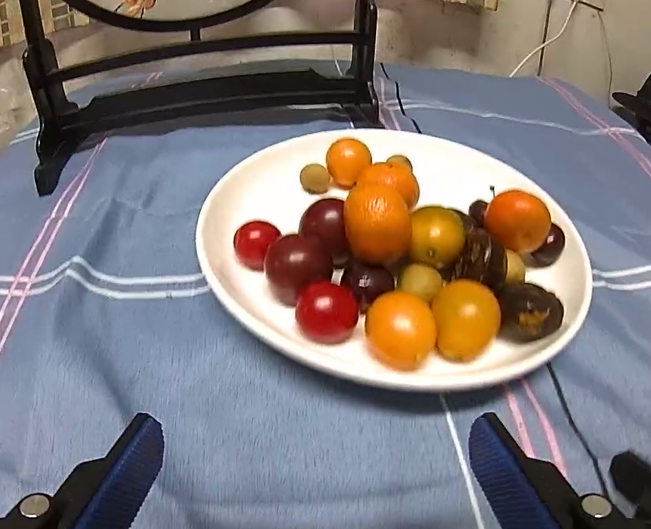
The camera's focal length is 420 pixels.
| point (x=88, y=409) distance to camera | 18.2 cm |
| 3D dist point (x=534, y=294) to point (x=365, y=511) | 13.8 cm |
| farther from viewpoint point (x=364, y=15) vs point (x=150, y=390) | point (x=364, y=15) |
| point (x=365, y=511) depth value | 15.9 cm |
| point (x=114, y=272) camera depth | 26.4 cm |
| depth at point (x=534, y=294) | 20.5 cm |
